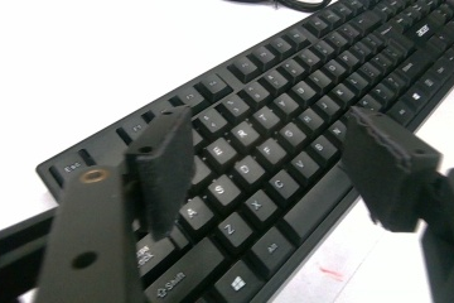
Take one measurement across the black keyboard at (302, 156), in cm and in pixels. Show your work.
Physical size ≈ 13.3 cm
Edges: (244, 51), (337, 219)
Apparent size = √((337 − 244)² + (219 − 51)²) = 192 px
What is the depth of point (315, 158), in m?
0.17
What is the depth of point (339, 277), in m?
0.15
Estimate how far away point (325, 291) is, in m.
0.15
